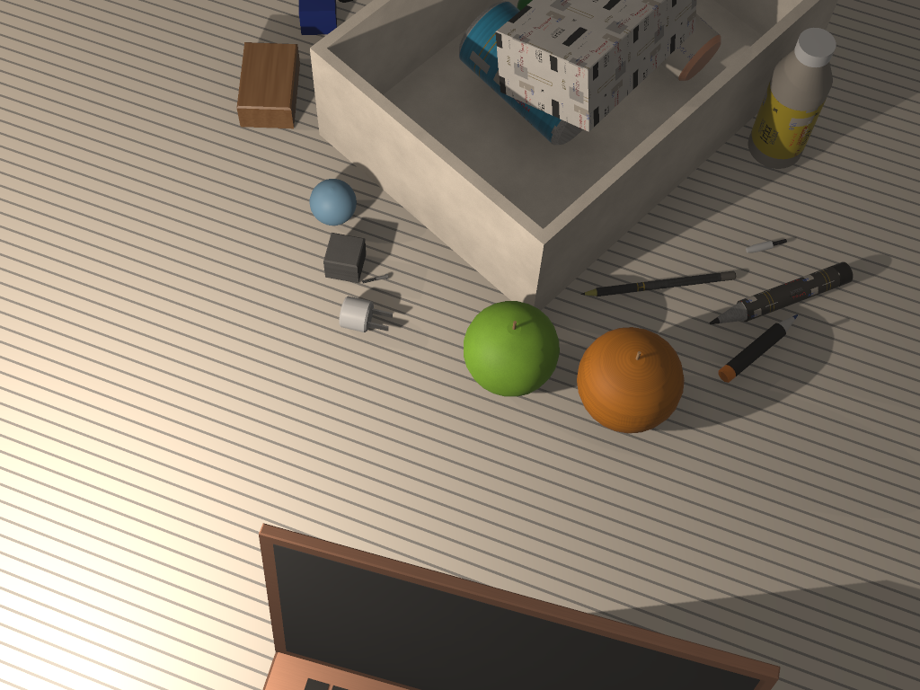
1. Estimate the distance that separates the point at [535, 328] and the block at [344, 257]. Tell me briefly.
They're about 17.9 centimeters apart.
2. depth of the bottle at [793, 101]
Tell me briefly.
Close to 111.6 centimeters.
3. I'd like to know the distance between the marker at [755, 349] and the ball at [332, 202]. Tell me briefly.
My estimate is 36.9 centimeters.
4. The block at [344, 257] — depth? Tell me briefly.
Estimated at 111.5 centimeters.
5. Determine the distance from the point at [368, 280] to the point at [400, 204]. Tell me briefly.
~8.2 centimeters
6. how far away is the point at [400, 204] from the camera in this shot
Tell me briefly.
The depth is 117.3 centimeters.
